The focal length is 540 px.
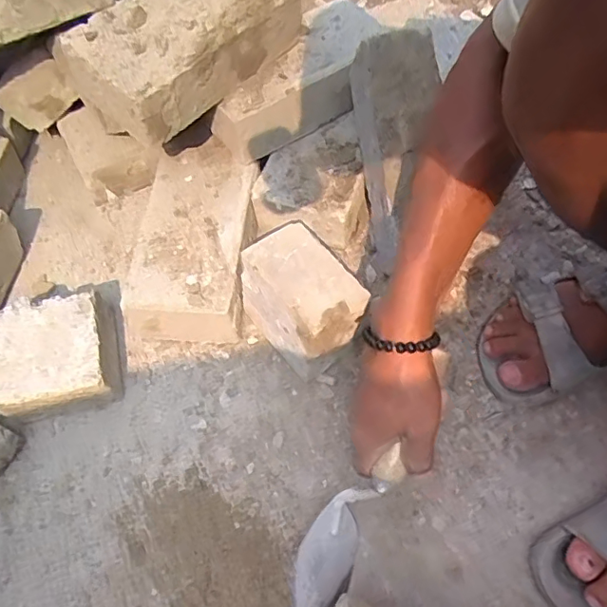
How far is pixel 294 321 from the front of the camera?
0.460 metres

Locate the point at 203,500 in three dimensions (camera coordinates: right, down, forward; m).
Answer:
(-0.092, 0.182, 0.494)

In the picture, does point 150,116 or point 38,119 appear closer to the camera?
point 150,116

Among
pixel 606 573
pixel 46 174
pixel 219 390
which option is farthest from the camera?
pixel 46 174

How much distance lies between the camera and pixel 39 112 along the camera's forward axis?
616 mm

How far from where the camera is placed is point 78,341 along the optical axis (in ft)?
1.627

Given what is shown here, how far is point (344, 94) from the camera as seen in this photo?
1.957 ft

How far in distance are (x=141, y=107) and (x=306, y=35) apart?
0.224 m

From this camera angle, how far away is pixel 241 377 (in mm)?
538

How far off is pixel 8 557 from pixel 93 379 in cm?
17.2

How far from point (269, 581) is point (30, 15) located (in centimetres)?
52.7

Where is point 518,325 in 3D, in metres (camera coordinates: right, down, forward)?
(0.206, 0.021, 0.520)

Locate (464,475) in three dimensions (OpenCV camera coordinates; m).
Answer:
(0.147, 0.157, 0.491)

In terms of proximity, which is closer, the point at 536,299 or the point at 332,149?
the point at 536,299

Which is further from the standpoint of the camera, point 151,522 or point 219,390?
point 219,390

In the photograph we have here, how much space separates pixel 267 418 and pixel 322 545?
134mm

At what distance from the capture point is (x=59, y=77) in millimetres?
574

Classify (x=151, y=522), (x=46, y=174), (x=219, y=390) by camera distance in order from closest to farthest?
(x=151, y=522), (x=219, y=390), (x=46, y=174)

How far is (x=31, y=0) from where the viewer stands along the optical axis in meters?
0.473

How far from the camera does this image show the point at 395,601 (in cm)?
45.1

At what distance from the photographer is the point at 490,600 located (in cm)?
44.7

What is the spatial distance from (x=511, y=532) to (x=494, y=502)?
2.8 cm

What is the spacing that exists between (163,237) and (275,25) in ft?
0.758
